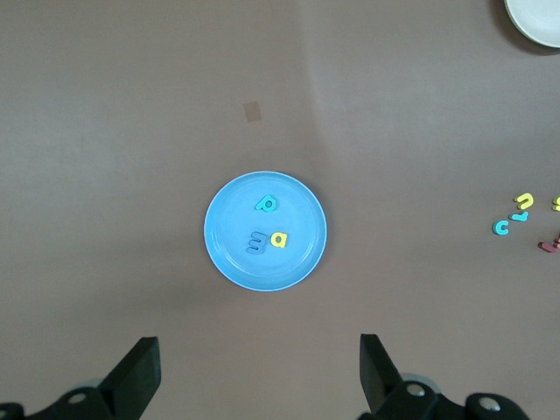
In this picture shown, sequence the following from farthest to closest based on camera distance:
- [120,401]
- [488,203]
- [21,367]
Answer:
[21,367] → [488,203] → [120,401]

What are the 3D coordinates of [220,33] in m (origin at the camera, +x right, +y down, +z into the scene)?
(-0.098, -0.281, 0.525)

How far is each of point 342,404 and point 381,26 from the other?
25.62 inches

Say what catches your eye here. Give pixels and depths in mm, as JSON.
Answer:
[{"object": "blue plate", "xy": [232, 258], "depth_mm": 567}]

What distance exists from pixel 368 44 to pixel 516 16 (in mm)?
218

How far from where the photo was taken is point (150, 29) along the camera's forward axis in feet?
1.718

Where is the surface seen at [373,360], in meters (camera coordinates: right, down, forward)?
(0.034, 0.055, 0.125)

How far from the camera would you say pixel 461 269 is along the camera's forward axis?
582mm

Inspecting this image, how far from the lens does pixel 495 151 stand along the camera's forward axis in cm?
55.2

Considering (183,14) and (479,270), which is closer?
(183,14)

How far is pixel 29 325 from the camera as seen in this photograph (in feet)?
1.951

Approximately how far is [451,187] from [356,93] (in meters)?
0.222

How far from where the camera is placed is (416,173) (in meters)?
0.558

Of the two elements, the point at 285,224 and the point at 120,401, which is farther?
the point at 285,224

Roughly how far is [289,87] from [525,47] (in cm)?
37.6

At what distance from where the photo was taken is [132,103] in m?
0.540

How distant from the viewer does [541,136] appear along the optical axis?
0.549m

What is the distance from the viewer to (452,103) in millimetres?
541
